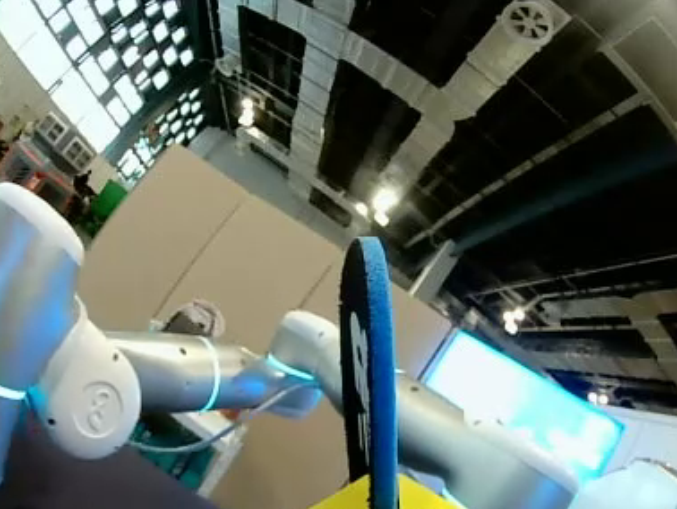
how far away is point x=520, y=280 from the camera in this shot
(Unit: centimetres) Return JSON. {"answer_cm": 712}
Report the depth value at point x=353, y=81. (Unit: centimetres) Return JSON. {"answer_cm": 621}
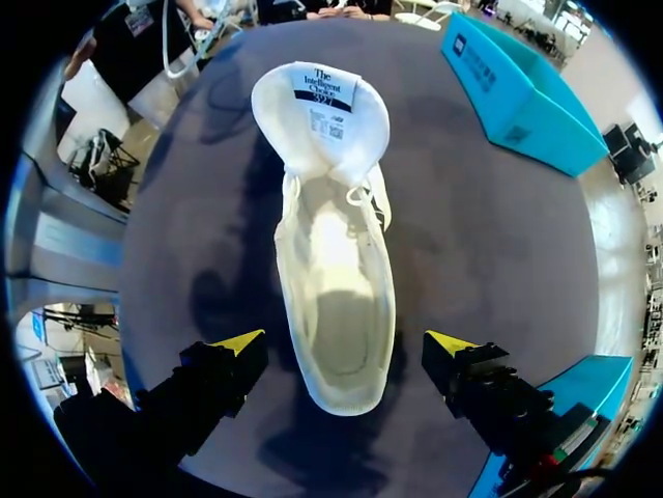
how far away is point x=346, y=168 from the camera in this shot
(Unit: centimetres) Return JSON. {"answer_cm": 14}
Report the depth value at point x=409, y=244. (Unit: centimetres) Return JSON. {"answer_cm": 24}
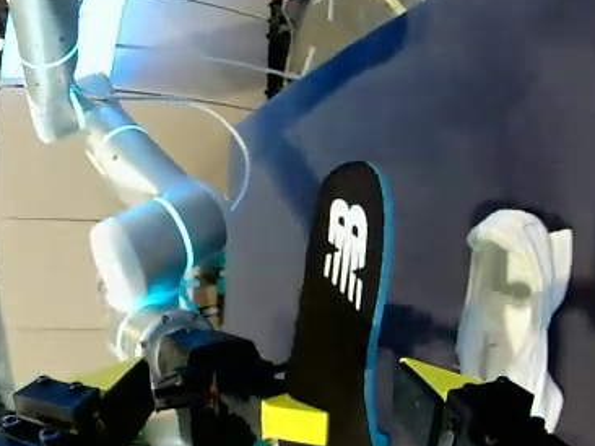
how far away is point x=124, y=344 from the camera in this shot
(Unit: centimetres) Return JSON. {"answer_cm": 33}
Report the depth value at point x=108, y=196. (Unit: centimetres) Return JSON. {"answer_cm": 184}
